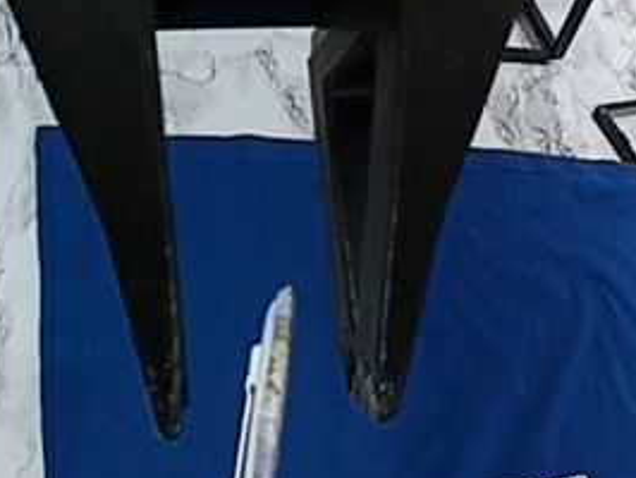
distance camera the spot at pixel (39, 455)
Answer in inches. approximately 13.4 inches
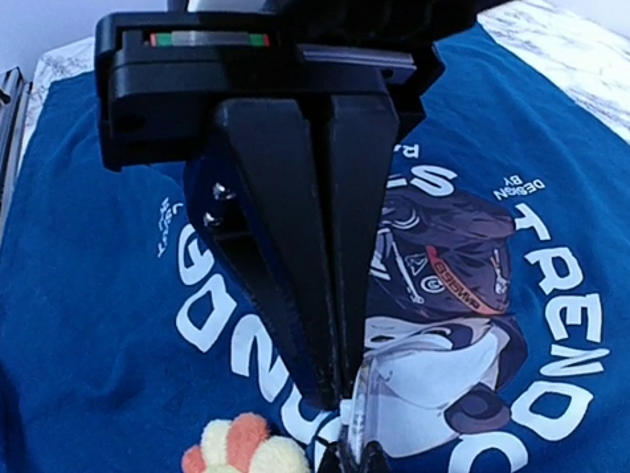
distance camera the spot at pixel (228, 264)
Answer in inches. approximately 5.3 inches
